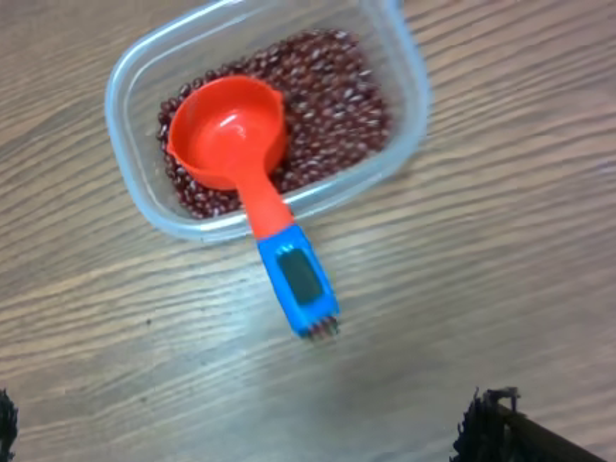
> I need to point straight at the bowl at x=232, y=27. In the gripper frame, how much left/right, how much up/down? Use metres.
0.01 metres left, 0.08 metres up
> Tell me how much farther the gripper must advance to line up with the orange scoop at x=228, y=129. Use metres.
0.21 metres
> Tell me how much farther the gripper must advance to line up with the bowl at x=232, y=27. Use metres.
0.21 metres
